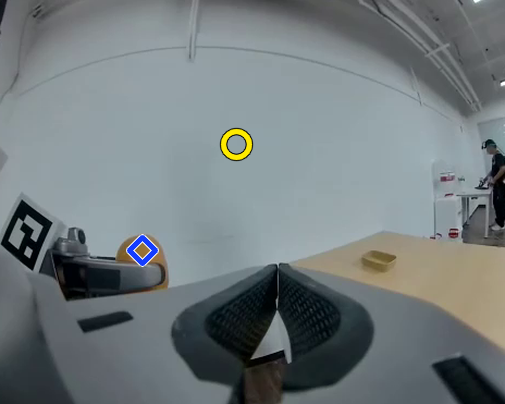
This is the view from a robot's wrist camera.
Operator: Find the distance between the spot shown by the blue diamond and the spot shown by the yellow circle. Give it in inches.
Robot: 28.2 inches
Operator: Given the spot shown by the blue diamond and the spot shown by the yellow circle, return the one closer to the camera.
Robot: the spot shown by the blue diamond
